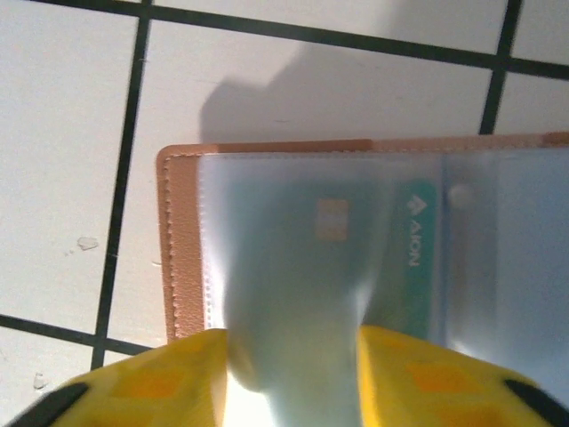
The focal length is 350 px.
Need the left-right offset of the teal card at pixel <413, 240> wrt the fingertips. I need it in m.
0.03 metres to the right, roughly.

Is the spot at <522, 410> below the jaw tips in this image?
Yes.

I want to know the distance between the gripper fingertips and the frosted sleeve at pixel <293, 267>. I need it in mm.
21 millimetres from the fingertips.

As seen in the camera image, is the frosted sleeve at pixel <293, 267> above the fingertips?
Yes.

